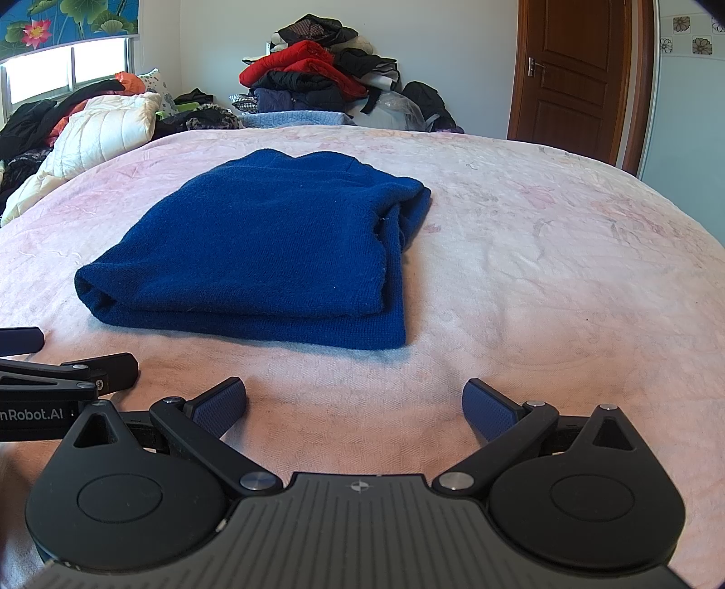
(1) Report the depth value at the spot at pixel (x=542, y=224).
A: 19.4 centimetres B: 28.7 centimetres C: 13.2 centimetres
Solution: B
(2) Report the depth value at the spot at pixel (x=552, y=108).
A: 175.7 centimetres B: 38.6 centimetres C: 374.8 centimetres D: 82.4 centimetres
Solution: A
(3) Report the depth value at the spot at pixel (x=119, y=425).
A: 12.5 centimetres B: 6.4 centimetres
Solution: B
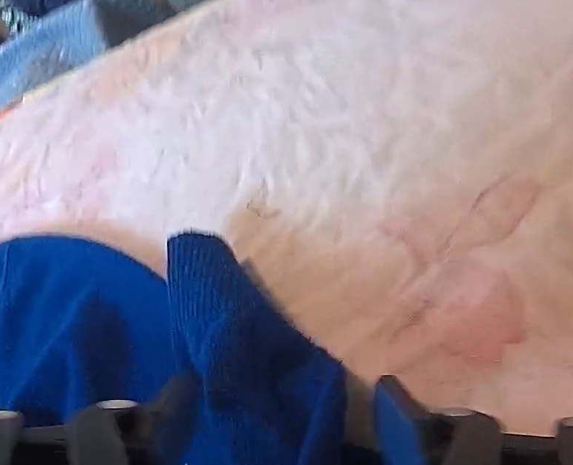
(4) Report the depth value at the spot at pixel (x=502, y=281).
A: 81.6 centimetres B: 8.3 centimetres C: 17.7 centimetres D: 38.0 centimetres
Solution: C
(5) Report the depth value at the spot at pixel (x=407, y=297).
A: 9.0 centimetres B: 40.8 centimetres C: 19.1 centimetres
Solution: C
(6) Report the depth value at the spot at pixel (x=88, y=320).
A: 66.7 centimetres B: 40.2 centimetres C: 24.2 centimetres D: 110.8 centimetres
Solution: C
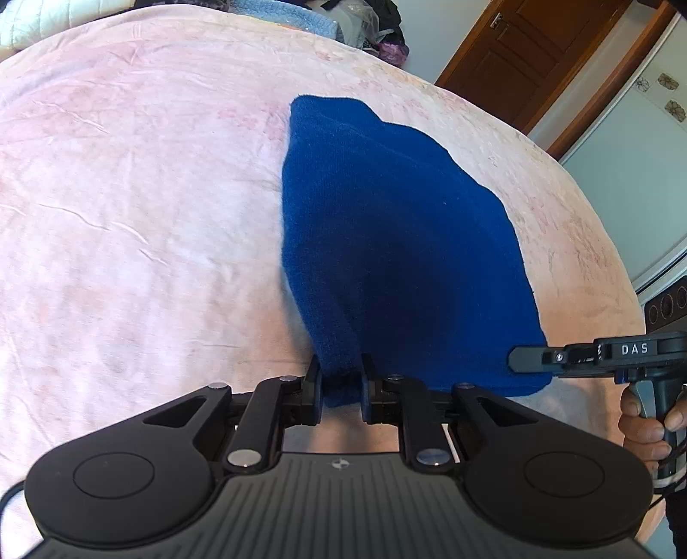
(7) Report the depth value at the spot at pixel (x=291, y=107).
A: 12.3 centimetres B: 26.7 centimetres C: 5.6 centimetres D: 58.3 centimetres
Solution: B
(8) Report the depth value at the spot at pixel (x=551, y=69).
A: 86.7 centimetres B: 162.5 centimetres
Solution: B
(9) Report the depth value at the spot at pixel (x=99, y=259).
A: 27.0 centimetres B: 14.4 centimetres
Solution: B
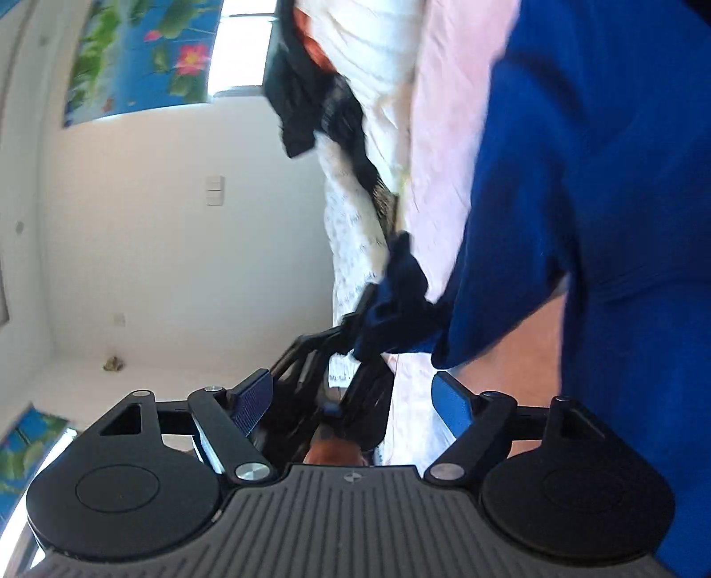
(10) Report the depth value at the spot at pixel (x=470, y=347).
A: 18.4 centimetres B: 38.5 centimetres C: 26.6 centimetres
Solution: C
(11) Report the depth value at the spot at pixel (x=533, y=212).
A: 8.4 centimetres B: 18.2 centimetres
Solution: B
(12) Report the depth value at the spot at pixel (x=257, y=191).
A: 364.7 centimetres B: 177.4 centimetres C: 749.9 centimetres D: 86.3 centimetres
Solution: B
